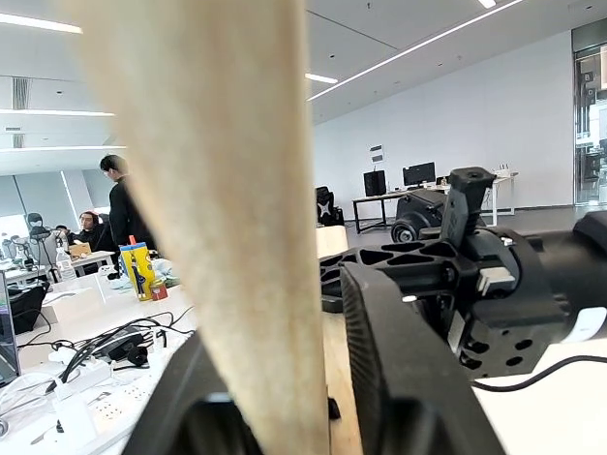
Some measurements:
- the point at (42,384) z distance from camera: 558 mm.
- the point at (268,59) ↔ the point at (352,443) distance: 87 mm.
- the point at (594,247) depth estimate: 146 mm.
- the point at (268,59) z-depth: 34 mm.
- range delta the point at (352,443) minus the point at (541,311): -53 mm.
